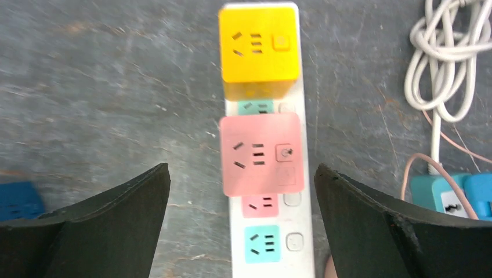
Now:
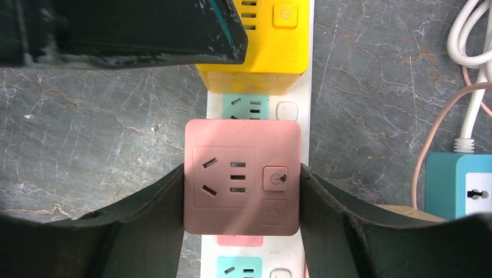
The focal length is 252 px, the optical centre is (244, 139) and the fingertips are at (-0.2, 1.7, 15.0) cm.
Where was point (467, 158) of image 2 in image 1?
[439, 181]
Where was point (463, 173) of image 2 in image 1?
[438, 193]
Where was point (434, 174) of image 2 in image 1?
[418, 195]
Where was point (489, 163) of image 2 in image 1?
[456, 182]
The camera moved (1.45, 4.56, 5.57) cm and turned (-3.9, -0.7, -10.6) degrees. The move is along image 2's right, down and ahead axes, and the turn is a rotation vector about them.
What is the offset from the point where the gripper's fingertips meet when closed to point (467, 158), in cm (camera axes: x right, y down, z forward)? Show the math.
Match in image 1: (439, 181)
Lens distortion: small
Corrected for the turn = (439, 181) rotated by (3.9, 0.7, 10.6) degrees = (432, 199)
Parallax in y = 199 − 158 = 41 px
Pixels from centre = 199 − 139 = 60 px
Depth = (focal length × move down − pixels from centre × move ahead) / parallax = (252 × 4.56 − 60 × 5.57) / 41 = (1149.12 − 334.2) / 41 = 814.92 / 41 = 19.9 cm
Right of the camera ≈ 17.8 cm
Down from the camera ≈ 1.5 cm
From the fingertips = (right, down, depth) − fingertips = (17.8, 1.5, 19.9) − (-0.2, 1.7, 15.0) = (18.0, -0.2, 4.9) cm
Between the fingers? no
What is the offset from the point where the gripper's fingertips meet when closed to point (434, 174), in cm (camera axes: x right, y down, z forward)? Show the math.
Match in image 1: (418, 195)
Lens distortion: small
Corrected for the turn = (418, 195) rotated by (3.9, 0.7, 10.6) degrees = (408, 209)
Parallax in y = 209 − 174 = 35 px
Pixels from centre = 209 − 139 = 70 px
Depth = (focal length × move down − pixels from centre × move ahead) / parallax = (252 × 4.56 − 70 × 5.57) / 35 = (1149.12 − 389.9) / 35 = 759.22 / 35 = 21.7 cm
Right of the camera ≈ 16.6 cm
Down from the camera ≈ 3.0 cm
From the fingertips = (right, down, depth) − fingertips = (16.6, 3.0, 21.7) − (-0.2, 1.7, 15.0) = (16.8, 1.3, 6.7) cm
Between the fingers? no
